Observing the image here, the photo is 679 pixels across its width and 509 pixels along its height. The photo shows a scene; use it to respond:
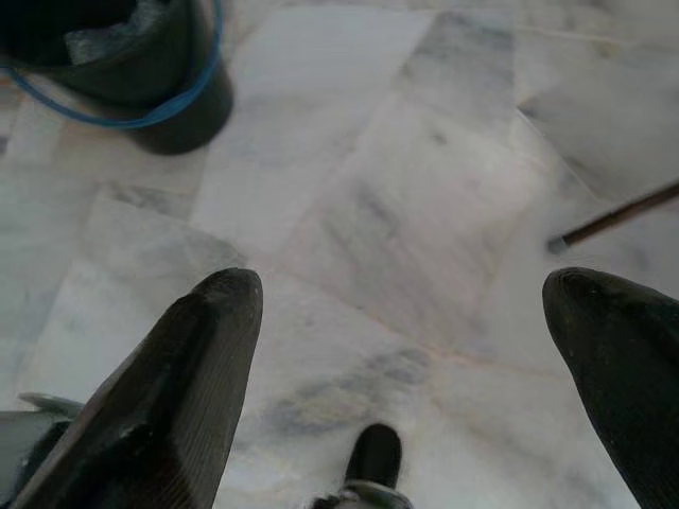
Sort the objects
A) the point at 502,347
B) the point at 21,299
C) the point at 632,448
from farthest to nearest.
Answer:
the point at 21,299 → the point at 502,347 → the point at 632,448

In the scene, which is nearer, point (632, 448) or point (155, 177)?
point (632, 448)

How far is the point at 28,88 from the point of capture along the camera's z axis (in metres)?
0.59

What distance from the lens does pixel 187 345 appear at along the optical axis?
2.52 inches

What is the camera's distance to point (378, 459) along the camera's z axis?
0.60 metres

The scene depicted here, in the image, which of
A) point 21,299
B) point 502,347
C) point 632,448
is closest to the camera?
point 632,448

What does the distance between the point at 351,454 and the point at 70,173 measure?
710 mm

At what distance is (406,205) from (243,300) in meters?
0.63

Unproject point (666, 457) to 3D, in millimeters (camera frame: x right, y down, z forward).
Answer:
(49, 31, 64)

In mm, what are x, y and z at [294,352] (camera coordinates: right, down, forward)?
(-66, 160, 662)

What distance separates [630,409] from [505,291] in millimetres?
619

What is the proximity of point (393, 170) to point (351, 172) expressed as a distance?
0.07 meters

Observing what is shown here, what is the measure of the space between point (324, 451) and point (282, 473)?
0.224ft

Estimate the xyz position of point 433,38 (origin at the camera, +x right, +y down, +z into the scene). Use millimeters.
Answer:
(172, -374, 759)

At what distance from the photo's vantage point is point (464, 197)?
0.69 m

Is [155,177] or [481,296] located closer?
[481,296]

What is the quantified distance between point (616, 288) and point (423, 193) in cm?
63.6

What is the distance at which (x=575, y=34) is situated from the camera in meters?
0.79

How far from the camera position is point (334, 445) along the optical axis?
62.5 centimetres

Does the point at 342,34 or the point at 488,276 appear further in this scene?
the point at 342,34

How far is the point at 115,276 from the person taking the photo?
2.410 ft

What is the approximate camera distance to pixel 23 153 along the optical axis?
2.736 ft

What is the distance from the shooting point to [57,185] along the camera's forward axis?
2.645ft
